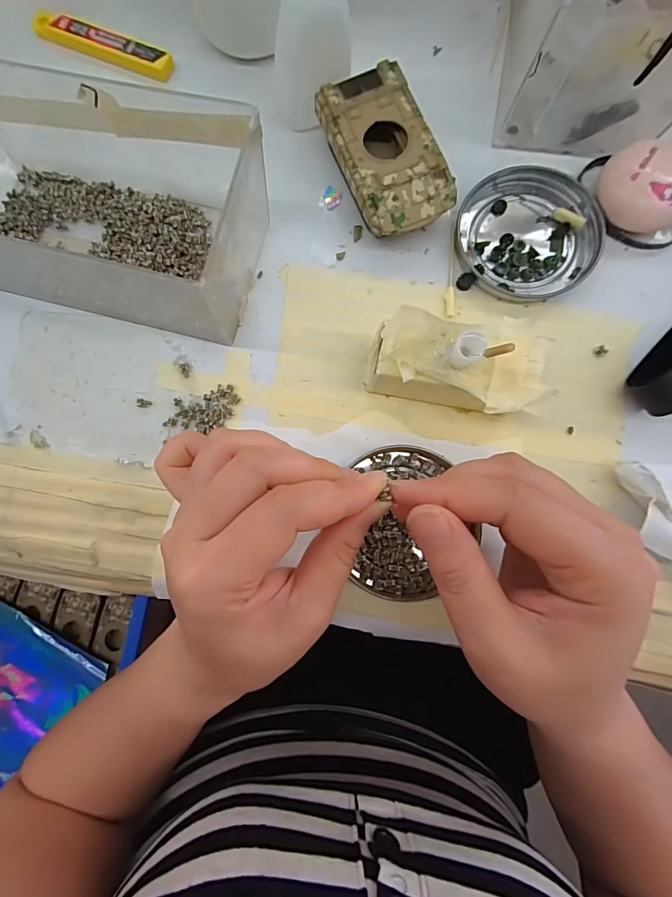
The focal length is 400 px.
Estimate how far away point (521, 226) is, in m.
0.230
